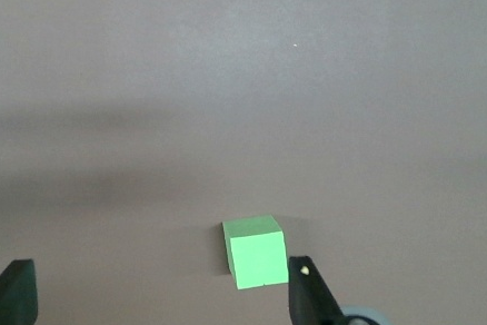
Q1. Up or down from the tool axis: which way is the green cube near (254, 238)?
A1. Down.

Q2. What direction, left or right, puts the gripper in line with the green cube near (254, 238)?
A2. Right.

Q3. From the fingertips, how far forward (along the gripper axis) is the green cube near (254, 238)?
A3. 29.7 cm.

